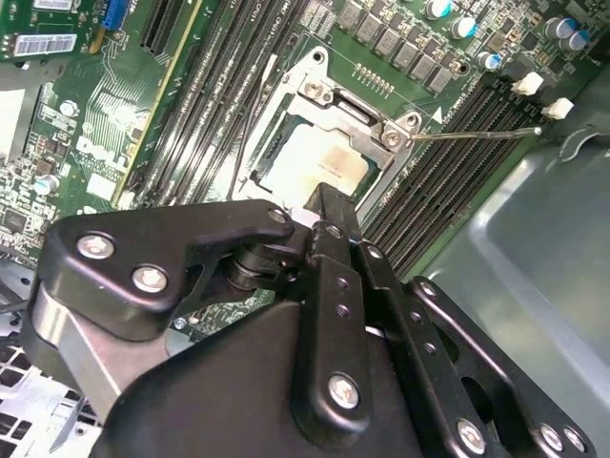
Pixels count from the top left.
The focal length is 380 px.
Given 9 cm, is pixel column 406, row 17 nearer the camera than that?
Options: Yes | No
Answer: No
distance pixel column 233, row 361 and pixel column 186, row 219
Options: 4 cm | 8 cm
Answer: 4 cm
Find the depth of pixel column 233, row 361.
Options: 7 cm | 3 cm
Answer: 7 cm
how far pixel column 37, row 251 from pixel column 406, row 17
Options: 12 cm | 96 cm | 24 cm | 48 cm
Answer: 24 cm
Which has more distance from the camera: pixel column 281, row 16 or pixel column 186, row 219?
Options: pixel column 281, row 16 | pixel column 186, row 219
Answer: pixel column 281, row 16
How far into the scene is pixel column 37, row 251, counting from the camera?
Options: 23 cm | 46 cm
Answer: 23 cm
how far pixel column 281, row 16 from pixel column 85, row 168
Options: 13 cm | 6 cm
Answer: 13 cm
